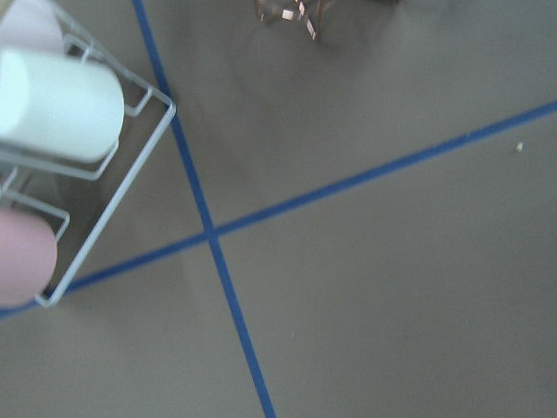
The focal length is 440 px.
The surface at 303,131 sits 43.6 cm from the camera.
From the lens, the surface at 217,354 is about 42.5 cm away.
The surface at 531,16 is at a depth of 43.3 cm.
Along the camera's viewing axis, the surface at 210,179 is 43.7 cm out.
By my estimate, the surface at 452,245 is 42.2 cm from the camera.
Relative to the camera, the surface at 473,206 sits at a depth of 42.4 cm.
The surface at 159,255 sits 43.4 cm from the camera.
The real-world distance between the surface at 452,245 and the surface at 217,354 is approximately 24.9 cm.
